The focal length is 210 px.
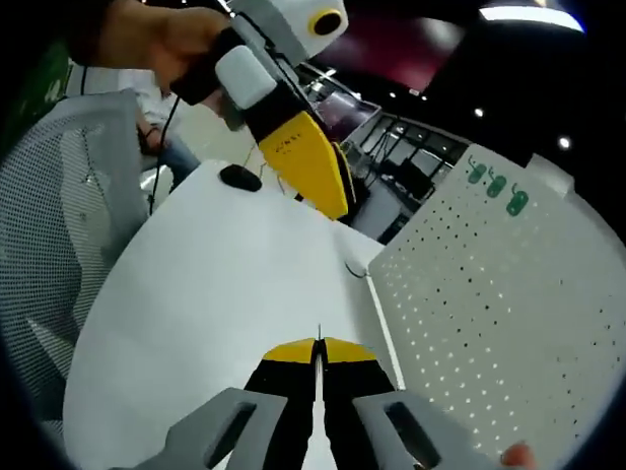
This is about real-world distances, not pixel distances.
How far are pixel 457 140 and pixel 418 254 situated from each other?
4721mm

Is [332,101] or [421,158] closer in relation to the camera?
[332,101]

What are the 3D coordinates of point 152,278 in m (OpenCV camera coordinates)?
(-0.180, 0.048, 0.188)

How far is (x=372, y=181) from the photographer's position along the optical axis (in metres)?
2.553

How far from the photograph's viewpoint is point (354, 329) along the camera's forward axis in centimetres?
31.3

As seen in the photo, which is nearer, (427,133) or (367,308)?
(367,308)

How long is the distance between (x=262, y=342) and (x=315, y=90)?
6162mm

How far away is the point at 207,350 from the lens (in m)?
0.172

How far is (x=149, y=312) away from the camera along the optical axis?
160 mm

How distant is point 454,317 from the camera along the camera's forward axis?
9.55 inches

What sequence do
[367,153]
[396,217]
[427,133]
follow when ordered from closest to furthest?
1. [396,217]
2. [427,133]
3. [367,153]

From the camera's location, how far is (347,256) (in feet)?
1.585

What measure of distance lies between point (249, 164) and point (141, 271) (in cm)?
261.3

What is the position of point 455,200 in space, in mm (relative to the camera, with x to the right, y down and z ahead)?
(251, -63, 317)

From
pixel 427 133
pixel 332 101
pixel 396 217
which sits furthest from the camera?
pixel 427 133

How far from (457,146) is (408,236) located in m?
4.646

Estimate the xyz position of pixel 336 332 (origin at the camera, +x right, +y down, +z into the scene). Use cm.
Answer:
(3.4, 14.2, 29.0)

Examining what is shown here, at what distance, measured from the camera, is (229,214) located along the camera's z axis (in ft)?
1.164

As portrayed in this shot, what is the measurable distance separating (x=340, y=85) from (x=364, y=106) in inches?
225.48

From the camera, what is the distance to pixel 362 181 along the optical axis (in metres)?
2.622

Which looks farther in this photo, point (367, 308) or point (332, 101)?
point (332, 101)

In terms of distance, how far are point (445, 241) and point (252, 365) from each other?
33.6cm

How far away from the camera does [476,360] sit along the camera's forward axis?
17.9 centimetres
